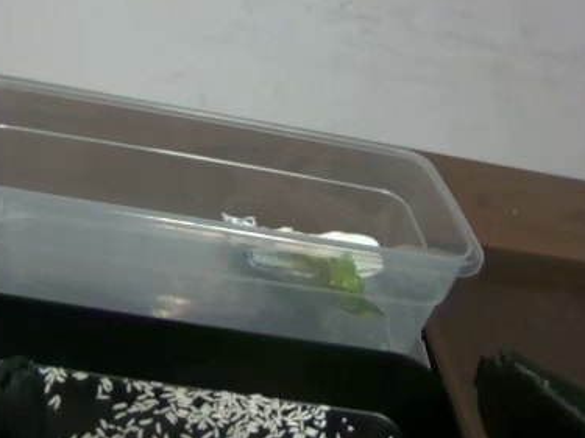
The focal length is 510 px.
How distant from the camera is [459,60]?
22.41 inches

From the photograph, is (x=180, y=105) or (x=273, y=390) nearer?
(x=273, y=390)

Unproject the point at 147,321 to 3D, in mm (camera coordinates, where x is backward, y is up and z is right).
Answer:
(-256, -53, -74)

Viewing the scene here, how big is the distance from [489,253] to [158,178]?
0.945ft

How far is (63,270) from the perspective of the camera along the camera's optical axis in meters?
0.250

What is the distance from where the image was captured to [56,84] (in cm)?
56.3

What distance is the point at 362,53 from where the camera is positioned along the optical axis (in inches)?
22.08

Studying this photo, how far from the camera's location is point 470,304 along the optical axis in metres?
0.395

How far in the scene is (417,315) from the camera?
0.919 feet

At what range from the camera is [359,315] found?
277 mm

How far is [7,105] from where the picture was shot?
1.045ft

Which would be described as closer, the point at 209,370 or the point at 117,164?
the point at 209,370

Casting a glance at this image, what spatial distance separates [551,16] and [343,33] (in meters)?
0.220

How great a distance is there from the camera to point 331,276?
0.259 m

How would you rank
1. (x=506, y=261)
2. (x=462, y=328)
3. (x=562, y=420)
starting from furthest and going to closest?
(x=506, y=261) > (x=462, y=328) > (x=562, y=420)

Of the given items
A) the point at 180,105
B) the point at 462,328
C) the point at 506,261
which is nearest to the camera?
the point at 462,328

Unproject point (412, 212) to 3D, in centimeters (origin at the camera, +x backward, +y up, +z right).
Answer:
(-34.3, 0.4, 7.9)

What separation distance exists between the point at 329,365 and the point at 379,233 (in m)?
0.130

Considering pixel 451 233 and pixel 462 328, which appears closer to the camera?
pixel 451 233

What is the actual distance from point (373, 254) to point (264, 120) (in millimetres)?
381

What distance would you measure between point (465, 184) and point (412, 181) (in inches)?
9.97

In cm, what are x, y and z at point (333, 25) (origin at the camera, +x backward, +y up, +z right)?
(-54.3, 20.9, 4.3)

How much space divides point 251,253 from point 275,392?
0.086 metres
